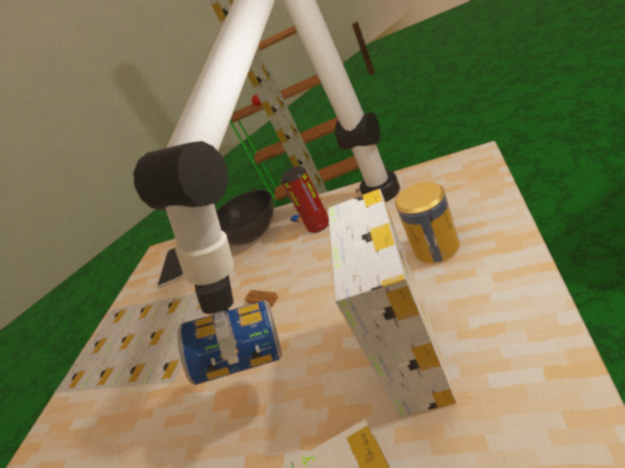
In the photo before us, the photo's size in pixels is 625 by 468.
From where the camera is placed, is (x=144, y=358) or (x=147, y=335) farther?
(x=147, y=335)

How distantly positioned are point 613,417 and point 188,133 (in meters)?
0.49

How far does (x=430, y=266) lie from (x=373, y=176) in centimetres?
24.4

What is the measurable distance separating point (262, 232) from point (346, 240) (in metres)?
0.49

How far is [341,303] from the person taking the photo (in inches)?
15.20

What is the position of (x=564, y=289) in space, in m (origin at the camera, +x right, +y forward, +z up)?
(0.318, 0.533, -0.069)

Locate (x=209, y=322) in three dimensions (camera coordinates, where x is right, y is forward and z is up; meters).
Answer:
(-0.119, 0.490, -0.102)

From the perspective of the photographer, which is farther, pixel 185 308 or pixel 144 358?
pixel 185 308

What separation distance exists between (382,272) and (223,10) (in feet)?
5.67

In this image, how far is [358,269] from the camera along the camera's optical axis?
405mm

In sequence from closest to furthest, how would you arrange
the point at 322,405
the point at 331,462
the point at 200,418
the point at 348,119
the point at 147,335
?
the point at 331,462, the point at 322,405, the point at 200,418, the point at 348,119, the point at 147,335

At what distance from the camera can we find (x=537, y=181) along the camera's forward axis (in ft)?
5.89

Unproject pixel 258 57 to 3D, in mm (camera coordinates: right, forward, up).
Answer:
(-240, 1879, 786)

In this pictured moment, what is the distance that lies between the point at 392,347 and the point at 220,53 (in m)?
0.36

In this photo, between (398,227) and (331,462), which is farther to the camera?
(398,227)

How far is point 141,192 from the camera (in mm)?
401

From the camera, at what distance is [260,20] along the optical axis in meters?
0.52

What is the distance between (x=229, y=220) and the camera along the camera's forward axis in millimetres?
1007

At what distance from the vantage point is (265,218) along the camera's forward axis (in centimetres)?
89.7

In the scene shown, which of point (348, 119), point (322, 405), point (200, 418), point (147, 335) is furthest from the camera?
point (147, 335)

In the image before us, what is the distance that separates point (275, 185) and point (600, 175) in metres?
1.76

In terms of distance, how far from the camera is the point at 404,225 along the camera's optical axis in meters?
0.64

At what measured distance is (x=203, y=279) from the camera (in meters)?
0.43
